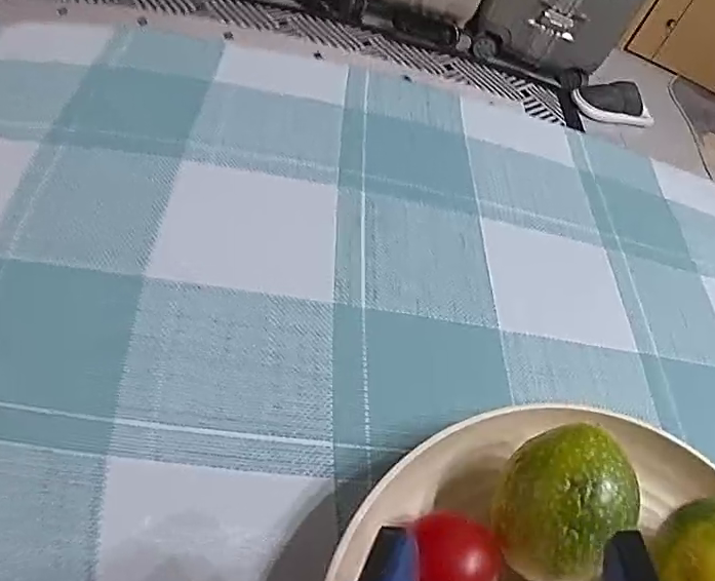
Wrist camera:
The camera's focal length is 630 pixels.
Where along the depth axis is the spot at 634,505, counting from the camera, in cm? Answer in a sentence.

The depth of the spot at 634,505 is 17.6 cm.

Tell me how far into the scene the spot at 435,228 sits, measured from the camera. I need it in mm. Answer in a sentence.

The spot at 435,228 is at a depth of 303 mm.

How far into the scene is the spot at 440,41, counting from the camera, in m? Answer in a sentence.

The z-distance from the camera to the spot at 440,41 is 1.432 m.

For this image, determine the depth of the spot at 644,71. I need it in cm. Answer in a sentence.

From the viewpoint of this photo, the spot at 644,71 is 183.3 cm away.

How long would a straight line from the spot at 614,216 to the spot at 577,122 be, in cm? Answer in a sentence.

The spot at 614,216 and the spot at 577,122 sit about 115.6 cm from each other.

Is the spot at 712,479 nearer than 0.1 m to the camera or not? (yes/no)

no

